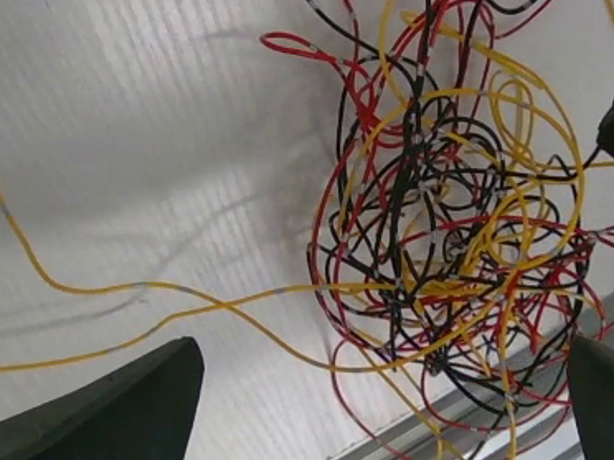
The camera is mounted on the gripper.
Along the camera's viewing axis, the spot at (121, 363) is 22.3 centimeters out.
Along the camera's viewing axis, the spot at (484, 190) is 24.1 centimeters out.
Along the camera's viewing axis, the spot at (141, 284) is 21.6 centimeters out.
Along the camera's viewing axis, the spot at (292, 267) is 23.3 centimeters out.
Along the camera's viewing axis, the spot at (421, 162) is 23.0 centimeters out.
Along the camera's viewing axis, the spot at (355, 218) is 22.8 centimeters out.
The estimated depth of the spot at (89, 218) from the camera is 20.5 centimeters.
